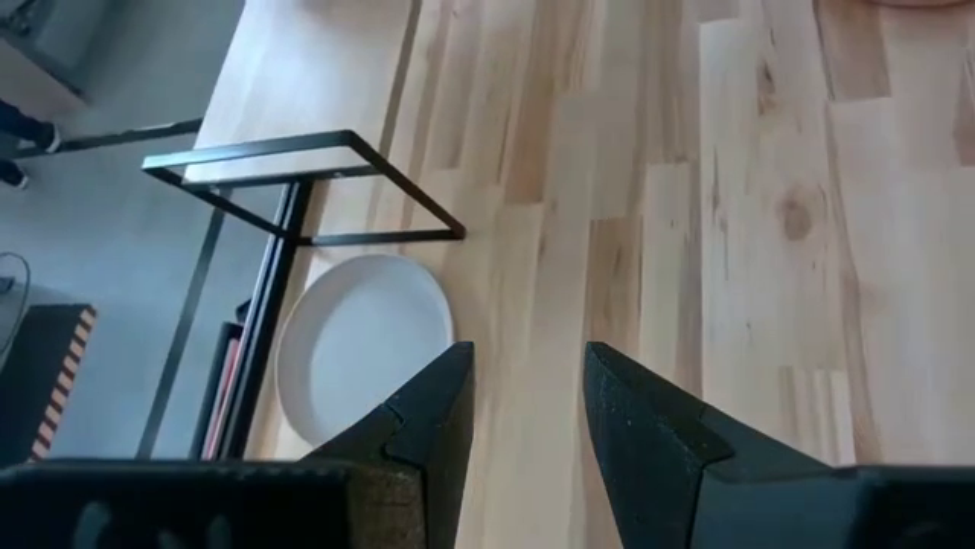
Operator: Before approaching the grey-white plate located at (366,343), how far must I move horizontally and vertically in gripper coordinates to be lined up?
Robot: 12.8 cm to the left; 16.1 cm down
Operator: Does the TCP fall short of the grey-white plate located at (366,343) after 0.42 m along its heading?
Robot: no
